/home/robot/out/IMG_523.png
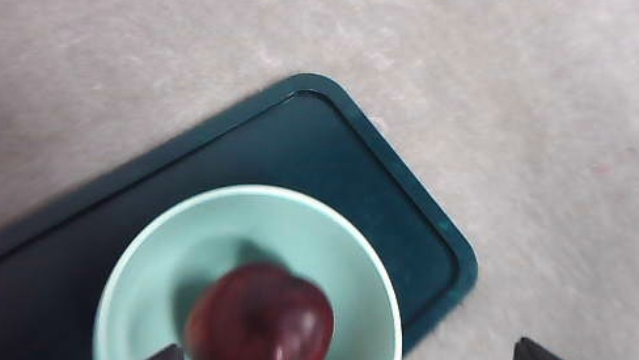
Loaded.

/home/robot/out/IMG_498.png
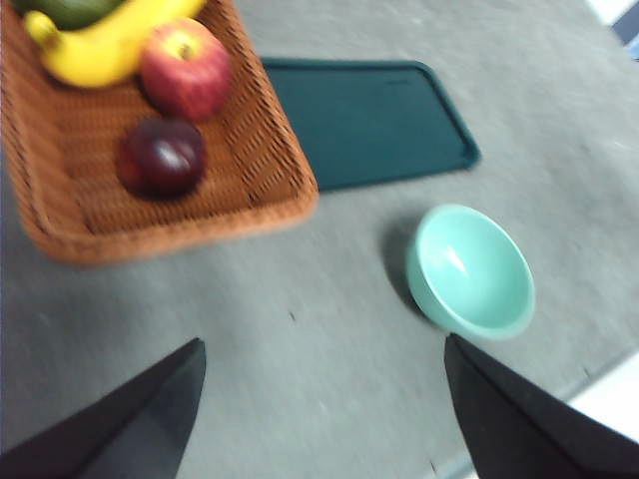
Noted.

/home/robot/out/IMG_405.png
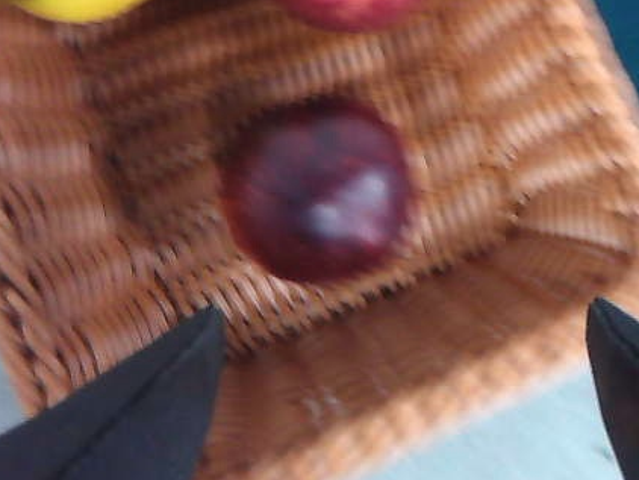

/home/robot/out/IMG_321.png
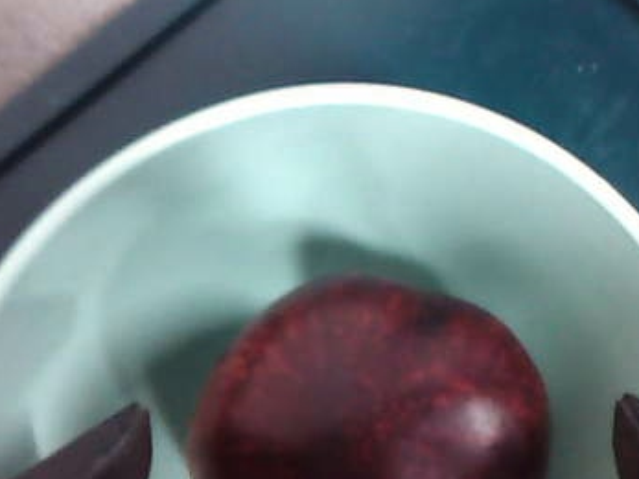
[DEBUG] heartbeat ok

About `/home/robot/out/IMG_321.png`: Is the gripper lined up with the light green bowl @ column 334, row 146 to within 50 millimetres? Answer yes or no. Yes
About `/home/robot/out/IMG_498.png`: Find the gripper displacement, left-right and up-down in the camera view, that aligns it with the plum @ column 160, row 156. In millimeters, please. Shift 112 millimetres to the left and 17 millimetres up.
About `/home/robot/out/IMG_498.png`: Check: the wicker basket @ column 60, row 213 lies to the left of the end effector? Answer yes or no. Yes
